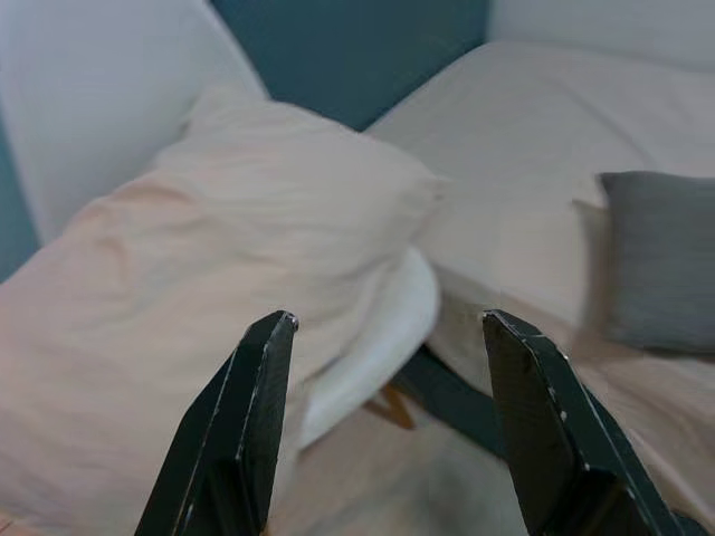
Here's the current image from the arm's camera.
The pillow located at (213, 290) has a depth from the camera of 47.1 centimetres.
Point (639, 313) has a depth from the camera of 52.2 centimetres.
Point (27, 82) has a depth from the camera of 52.3 centimetres.
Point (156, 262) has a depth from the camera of 47.1 centimetres.
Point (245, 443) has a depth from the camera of 7.1 centimetres.
